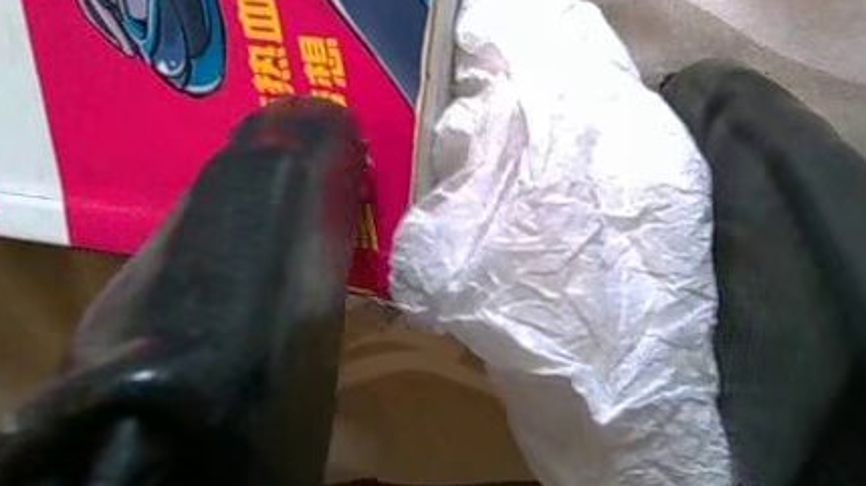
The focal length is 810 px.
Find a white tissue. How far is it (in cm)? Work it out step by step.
Position in the image: (554, 251)
Endpoints: (393, 256), (709, 230)
Size in pixels = √((709 - 393)² + (256 - 230)²) = 317 px
Real size ≈ 3.7 cm
Distance = focal length × real size / size in pixels = 810 × 3.7 / 317 = 9.5 cm
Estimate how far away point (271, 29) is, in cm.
10.7
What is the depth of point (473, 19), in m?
0.104
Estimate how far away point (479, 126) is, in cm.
10.1
